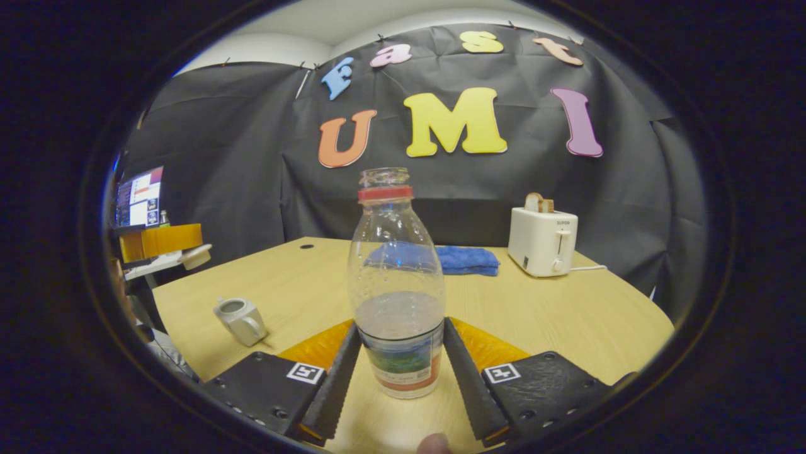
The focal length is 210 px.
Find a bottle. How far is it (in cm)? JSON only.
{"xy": [395, 282], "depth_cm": 10.5}
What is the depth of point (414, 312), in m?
0.11
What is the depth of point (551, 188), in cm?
52.9
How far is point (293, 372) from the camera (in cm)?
6.5
